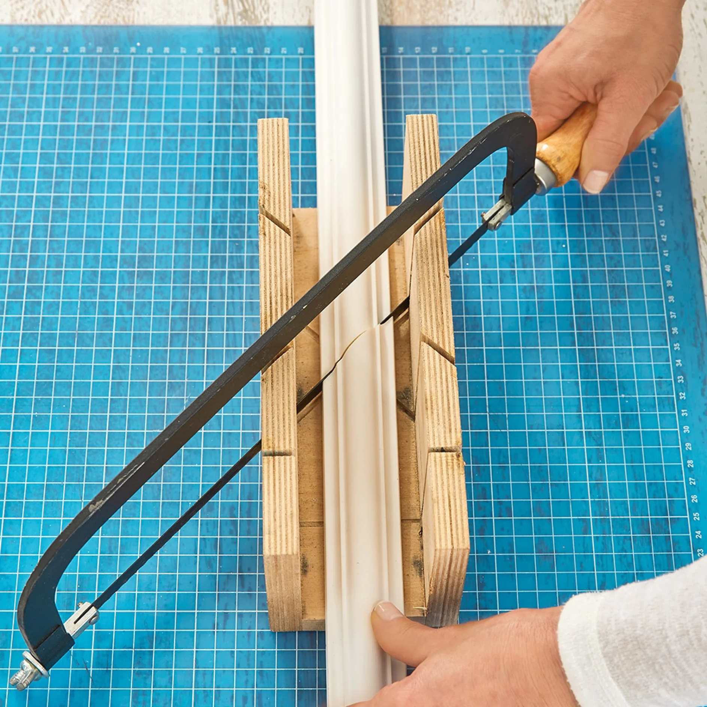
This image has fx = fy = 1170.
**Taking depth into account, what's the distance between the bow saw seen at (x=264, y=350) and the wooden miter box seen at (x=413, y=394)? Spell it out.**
ten centimetres

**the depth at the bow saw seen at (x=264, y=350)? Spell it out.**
fifty-six centimetres

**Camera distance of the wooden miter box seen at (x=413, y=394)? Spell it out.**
sixty-two centimetres

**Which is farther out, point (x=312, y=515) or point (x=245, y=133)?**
point (x=245, y=133)

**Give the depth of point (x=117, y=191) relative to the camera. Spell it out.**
seventy-five centimetres

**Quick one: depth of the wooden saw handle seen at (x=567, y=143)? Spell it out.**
sixty-seven centimetres

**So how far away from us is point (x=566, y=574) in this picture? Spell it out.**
sixty-seven centimetres

